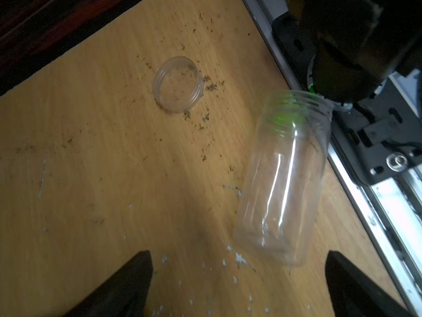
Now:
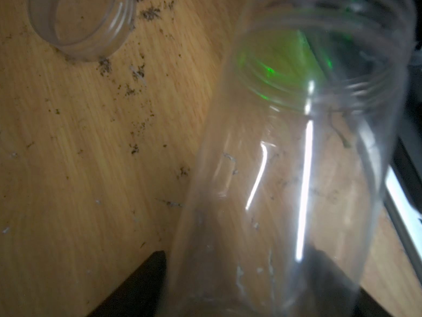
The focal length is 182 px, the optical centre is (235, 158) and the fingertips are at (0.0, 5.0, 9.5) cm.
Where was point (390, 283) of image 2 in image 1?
[344, 222]
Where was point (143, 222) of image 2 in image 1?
[209, 197]
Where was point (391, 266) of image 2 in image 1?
[344, 213]
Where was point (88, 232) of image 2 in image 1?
[178, 204]
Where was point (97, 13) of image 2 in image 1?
[183, 88]
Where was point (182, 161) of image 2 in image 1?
[230, 163]
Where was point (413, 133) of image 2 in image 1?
[347, 143]
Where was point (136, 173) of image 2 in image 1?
[205, 171]
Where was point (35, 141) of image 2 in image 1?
[148, 156]
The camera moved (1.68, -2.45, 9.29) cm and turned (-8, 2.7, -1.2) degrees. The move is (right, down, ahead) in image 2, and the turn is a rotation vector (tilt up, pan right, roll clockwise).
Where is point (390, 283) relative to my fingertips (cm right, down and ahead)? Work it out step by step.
Match in image 1: (344, 222)
Lens distortion: small
Without the rotation = (344, 222) rotated by (8, -2.7, 1.2) degrees = (328, 195)
Disparity in y = 195 - 283 = -88 px
Pixels from centre = 195 - 158 = 37 px
Depth = (focal length * move down - pixels from centre * move ahead) / disparity = (182 * (-2.45) - 37 * 9.29) / (-88) = (-445.9 - 343.73) / (-88) = -789.63 / (-88) = 9.0 cm
Right of the camera: about 7.7 cm
Down from the camera: about 5.8 cm
From the fingertips = (right, down, depth) - fingertips = (7.7, 5.8, 9.0) - (0.0, 5.0, 9.5) = (7.7, 0.8, -0.5) cm
Between the fingers? no
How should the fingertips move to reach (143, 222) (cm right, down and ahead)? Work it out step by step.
Match in image 1: (209, 197)
Lens distortion: small
Without the rotation = (209, 197) rotated by (8, -2.7, 1.2) degrees = (200, 171)
Disparity in x = 200 - 143 = 57 px
Pixels from centre = 200 - 235 = -35 px
Depth = (focal length * move right - pixels from centre * move ahead) / disparity = (182 * 1.68 - (-35) * 9.29) / 57 = (305.76 - (-325.15)) / 57 = 630.91 / 57 = 11.1 cm
Right of the camera: about -5.7 cm
Down from the camera: about 3.7 cm
From the fingertips = (right, down, depth) - fingertips = (-5.7, 3.7, 11.1) - (0.0, 5.0, 9.5) = (-5.7, -1.3, 1.6) cm
Between the fingers? no
